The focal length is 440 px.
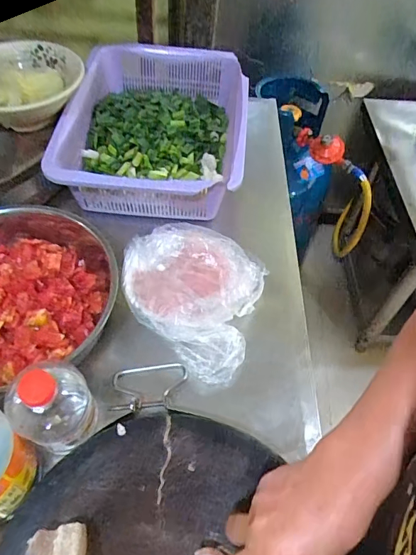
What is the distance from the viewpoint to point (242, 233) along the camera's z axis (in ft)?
3.977

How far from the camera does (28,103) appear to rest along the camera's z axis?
2.060ft

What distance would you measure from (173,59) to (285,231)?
547 mm

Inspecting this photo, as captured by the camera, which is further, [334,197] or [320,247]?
[320,247]

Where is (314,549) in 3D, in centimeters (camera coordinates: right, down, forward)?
(7.4, 19.0, 30.7)

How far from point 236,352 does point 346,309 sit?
1126mm

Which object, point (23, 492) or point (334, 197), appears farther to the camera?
point (334, 197)

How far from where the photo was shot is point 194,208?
26.03 inches

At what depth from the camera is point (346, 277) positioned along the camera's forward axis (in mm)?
1508

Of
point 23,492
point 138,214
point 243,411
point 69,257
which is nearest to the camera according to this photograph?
point 23,492

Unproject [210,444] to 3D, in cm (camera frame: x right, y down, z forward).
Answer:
(0.3, 17.5, 45.9)

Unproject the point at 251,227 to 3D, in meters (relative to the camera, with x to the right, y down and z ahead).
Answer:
(0.119, -0.137, 1.199)

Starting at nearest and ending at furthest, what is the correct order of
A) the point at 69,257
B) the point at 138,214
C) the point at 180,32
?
the point at 69,257 → the point at 138,214 → the point at 180,32

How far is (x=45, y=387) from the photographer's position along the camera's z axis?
1.192 ft

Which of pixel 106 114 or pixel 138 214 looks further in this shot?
pixel 106 114

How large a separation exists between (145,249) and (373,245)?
103.9cm

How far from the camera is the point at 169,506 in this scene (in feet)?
1.400

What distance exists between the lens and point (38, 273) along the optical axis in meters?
0.569

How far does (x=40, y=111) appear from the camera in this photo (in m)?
0.637

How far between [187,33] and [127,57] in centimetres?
44.9

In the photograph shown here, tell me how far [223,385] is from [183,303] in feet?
0.358

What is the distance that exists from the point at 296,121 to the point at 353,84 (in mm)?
297

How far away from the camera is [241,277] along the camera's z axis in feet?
1.774
